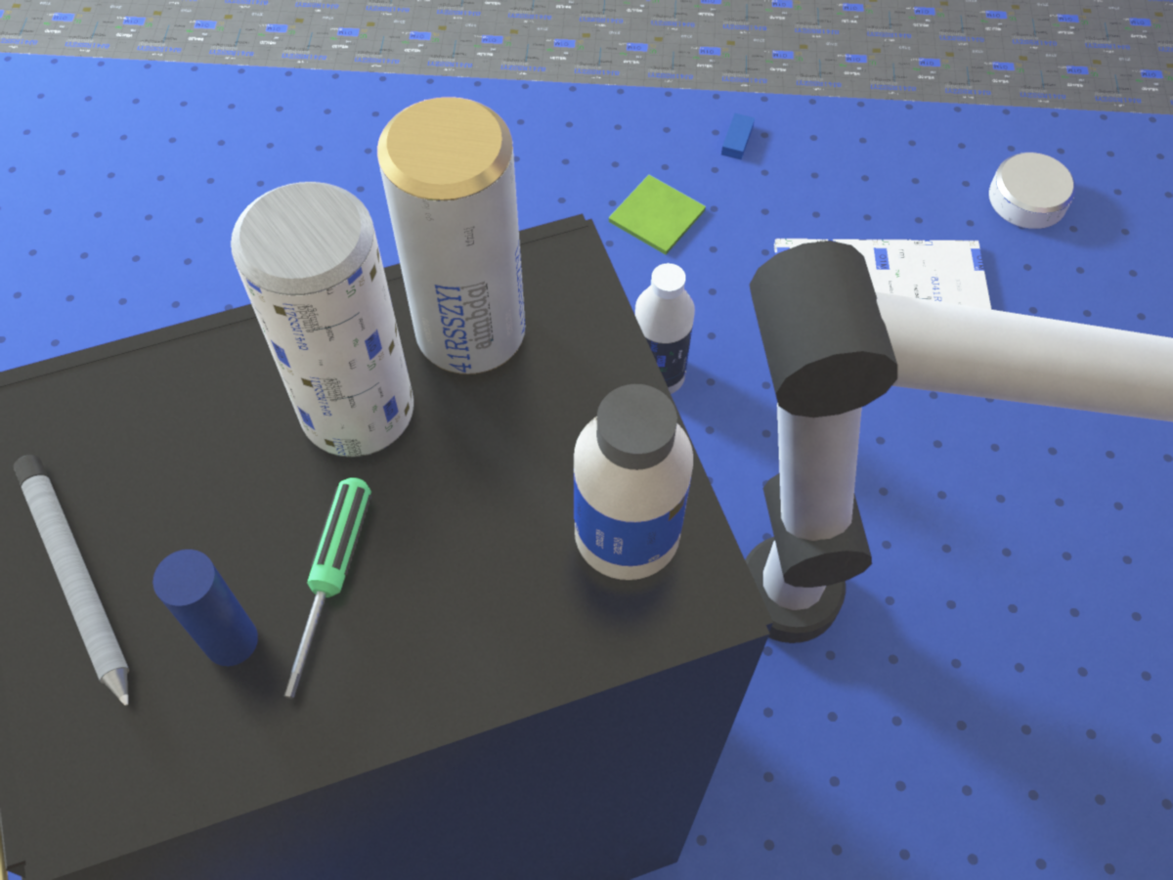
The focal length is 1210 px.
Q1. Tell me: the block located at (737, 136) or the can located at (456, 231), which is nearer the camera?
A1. the can

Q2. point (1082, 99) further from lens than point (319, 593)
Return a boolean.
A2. true

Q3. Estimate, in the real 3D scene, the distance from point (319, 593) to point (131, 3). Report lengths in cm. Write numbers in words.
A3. two hundred forty-one centimetres

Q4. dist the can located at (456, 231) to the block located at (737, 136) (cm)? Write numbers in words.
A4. ninety-five centimetres

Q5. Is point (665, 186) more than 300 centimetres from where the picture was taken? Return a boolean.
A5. false

